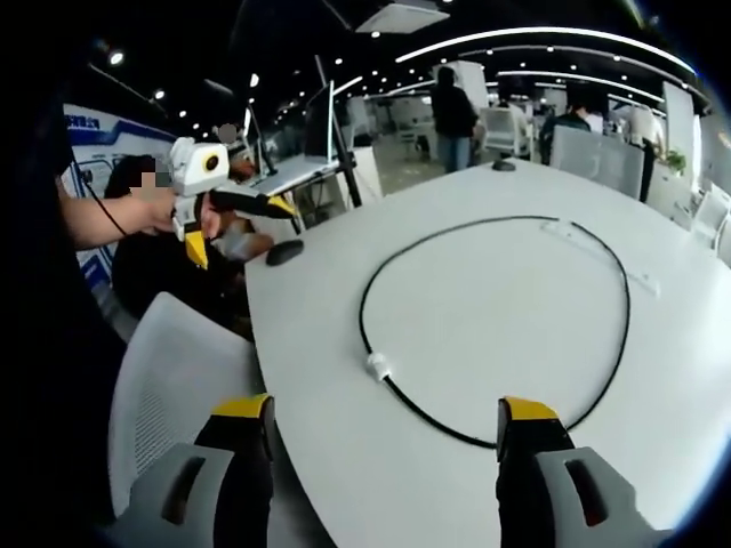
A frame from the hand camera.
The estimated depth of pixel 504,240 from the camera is 413 mm.
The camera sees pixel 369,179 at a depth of 1923 mm.
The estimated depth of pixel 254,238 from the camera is 1394 mm.
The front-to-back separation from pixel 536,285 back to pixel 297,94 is 3144 mm.
